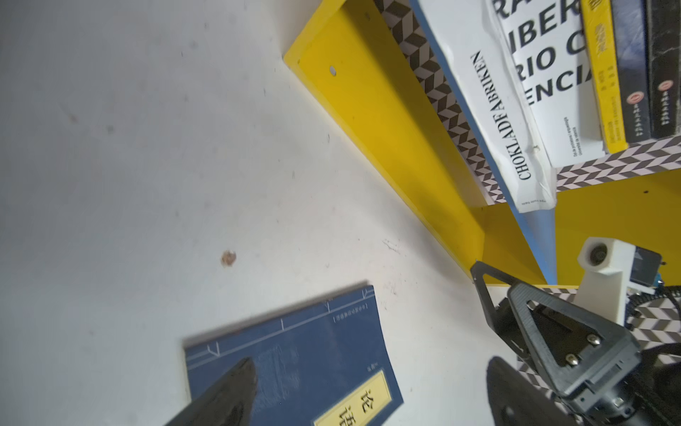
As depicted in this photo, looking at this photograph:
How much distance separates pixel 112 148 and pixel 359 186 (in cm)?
23.0

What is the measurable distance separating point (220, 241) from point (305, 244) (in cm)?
8.1

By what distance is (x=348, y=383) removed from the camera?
0.853 ft

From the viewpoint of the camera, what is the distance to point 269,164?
0.761 feet

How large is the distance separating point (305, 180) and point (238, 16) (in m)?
0.157

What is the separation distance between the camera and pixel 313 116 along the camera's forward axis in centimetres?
27.6

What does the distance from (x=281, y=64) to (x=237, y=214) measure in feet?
0.528

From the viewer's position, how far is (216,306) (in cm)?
18.7

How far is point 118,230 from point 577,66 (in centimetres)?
33.8

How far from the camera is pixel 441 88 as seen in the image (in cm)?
44.5

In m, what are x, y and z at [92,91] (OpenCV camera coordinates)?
(-0.171, -0.081, 0.154)

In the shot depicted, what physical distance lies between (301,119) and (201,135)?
10.5 centimetres

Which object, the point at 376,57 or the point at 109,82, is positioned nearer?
the point at 109,82

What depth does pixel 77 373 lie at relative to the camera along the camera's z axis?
13.6 cm

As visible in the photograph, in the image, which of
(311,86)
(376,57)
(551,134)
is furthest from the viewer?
(376,57)

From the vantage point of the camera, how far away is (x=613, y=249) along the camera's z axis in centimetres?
21.2

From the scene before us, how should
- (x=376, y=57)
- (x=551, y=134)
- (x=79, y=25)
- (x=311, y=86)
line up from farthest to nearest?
(x=376, y=57) → (x=311, y=86) → (x=551, y=134) → (x=79, y=25)

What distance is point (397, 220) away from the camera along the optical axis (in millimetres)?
362

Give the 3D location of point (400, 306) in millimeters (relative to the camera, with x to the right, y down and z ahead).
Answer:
(64, 110, 345)

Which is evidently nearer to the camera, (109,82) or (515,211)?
(109,82)

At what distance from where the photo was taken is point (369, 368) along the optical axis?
282 millimetres

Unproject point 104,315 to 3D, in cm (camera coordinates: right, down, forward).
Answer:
(-15.4, 5.2, 14.5)
